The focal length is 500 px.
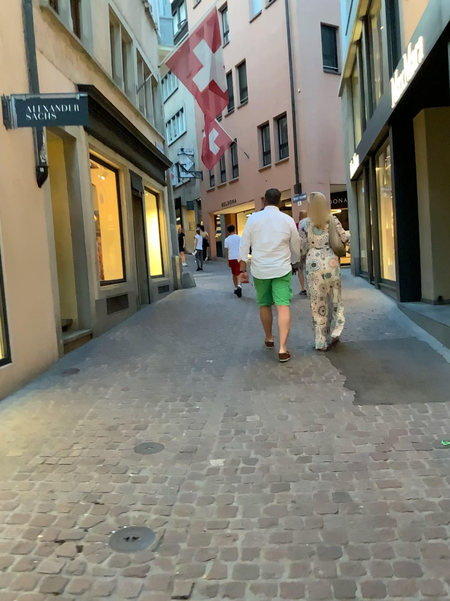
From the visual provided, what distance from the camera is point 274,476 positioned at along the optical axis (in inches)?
107

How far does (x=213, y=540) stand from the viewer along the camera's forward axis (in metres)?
2.20

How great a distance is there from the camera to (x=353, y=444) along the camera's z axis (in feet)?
9.90

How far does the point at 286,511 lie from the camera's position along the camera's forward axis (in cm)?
236

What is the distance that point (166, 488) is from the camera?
2.69 m

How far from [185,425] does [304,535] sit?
5.10 ft

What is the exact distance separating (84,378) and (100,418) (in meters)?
1.25

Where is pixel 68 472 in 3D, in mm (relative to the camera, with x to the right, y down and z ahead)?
(-918, 1045, 2928)

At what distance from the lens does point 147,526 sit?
2346mm

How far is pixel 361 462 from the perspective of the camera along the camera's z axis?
9.07 ft

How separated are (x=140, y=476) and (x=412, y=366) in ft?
8.92

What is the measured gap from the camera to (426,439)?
2969 mm

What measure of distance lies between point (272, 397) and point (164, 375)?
130cm

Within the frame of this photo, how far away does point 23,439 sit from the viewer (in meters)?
3.49

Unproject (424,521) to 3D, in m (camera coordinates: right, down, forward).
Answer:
(0.87, 0.99, 2.17)

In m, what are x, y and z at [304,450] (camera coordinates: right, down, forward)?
(0.49, 0.94, 3.00)
